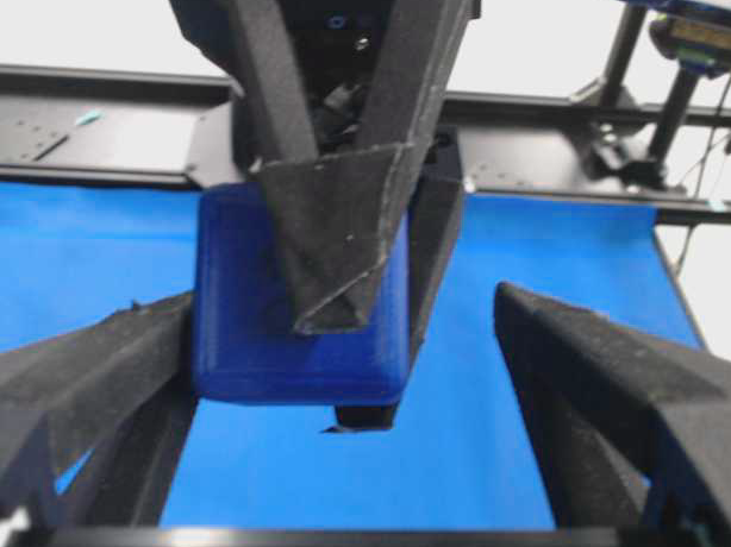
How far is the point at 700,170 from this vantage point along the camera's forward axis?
0.70 m

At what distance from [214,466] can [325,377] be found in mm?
368

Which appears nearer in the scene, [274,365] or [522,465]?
[274,365]

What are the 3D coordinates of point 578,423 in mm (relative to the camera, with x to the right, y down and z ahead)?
(38, 27, 136)

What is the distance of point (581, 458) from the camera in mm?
130

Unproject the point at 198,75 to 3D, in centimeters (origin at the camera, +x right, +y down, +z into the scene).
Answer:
(-16.6, -19.7, 75.0)

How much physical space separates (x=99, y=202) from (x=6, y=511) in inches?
22.21

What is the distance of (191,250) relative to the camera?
23.50 inches

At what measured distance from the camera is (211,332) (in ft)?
0.42

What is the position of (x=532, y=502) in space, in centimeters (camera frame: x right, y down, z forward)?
(10.4, 14.2, 47.2)

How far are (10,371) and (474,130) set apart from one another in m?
0.68

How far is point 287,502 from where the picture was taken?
45.6 cm

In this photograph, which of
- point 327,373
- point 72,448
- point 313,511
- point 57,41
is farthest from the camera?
point 57,41

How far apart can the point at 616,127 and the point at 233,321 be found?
0.71 m

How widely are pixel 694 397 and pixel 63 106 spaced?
0.73m

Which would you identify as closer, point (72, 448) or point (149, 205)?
point (72, 448)

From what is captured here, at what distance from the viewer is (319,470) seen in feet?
1.55

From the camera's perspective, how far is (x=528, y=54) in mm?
875

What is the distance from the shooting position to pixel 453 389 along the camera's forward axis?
1.730 ft

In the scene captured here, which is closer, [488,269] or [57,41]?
[488,269]

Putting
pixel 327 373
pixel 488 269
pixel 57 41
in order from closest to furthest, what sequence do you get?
pixel 327 373, pixel 488 269, pixel 57 41

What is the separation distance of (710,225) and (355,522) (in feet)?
1.40

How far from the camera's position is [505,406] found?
521 mm
